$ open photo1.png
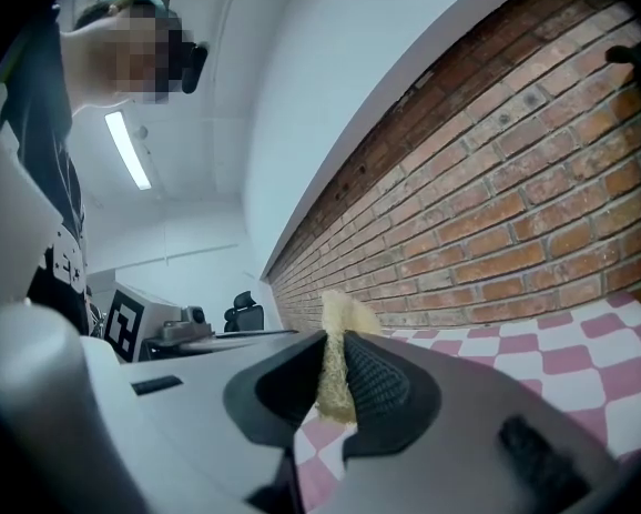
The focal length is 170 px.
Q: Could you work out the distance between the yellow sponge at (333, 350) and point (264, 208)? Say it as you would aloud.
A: one hundred fifty-three centimetres
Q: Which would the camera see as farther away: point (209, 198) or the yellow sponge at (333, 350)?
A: point (209, 198)
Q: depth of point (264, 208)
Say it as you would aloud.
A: one hundred forty-five centimetres
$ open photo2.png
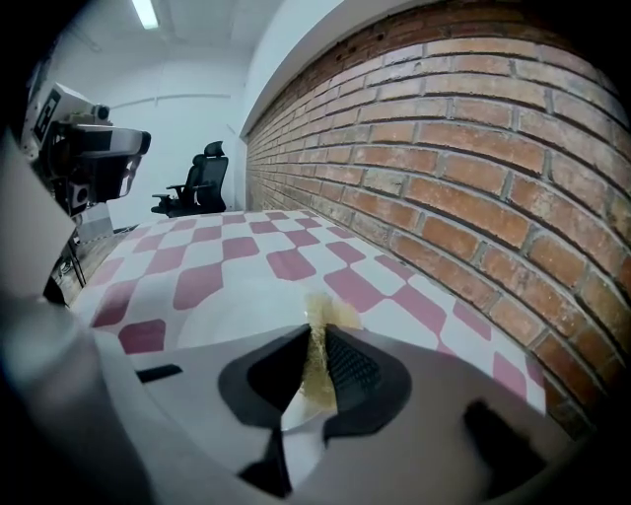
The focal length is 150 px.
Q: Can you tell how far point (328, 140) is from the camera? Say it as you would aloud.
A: forty-four centimetres
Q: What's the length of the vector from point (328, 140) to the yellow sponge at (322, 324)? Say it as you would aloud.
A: fifty-five centimetres
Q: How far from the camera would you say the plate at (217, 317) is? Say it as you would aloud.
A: thirteen centimetres
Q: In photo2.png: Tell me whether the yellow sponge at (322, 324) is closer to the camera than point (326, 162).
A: yes
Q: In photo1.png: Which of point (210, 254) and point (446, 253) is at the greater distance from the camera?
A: point (210, 254)
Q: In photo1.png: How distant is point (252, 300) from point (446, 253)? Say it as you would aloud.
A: one hundred eighty-eight centimetres
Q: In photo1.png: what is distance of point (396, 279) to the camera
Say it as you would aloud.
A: fifty-six centimetres
